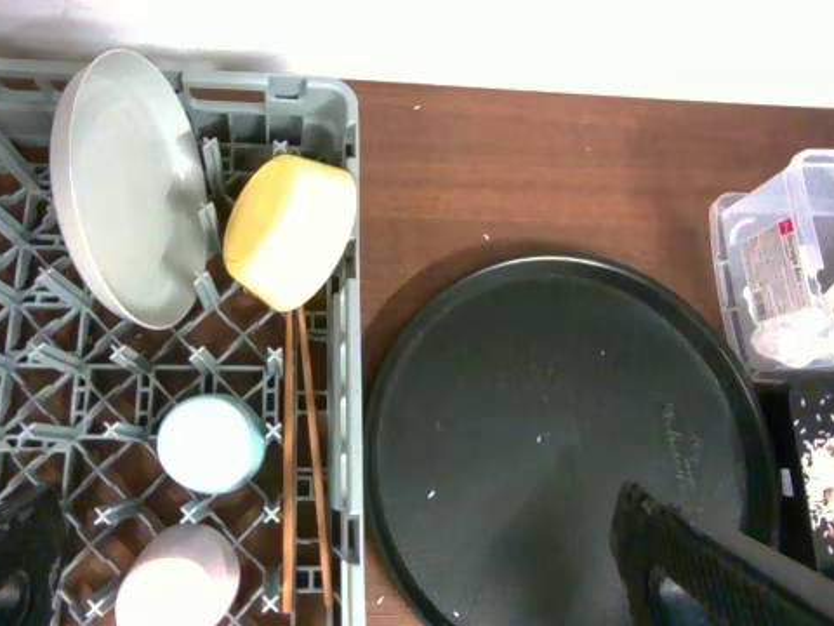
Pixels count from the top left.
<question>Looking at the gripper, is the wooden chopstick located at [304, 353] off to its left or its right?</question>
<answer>left</answer>
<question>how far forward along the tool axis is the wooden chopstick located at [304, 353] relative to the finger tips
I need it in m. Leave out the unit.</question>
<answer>0.339</answer>
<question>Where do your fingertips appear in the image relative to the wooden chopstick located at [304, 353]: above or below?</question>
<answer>below</answer>
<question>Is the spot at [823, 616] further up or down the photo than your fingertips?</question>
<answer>down</answer>
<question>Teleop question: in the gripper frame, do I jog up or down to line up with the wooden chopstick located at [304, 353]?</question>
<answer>down</answer>
